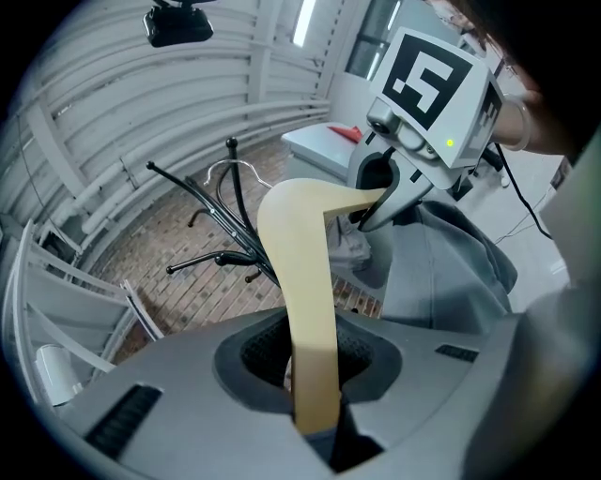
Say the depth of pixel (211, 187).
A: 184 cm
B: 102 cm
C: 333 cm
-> B
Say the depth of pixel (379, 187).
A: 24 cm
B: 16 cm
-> B
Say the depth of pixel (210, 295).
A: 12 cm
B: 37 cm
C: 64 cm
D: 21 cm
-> C
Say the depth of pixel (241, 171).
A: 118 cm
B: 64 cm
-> A
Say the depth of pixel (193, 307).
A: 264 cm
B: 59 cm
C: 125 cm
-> B
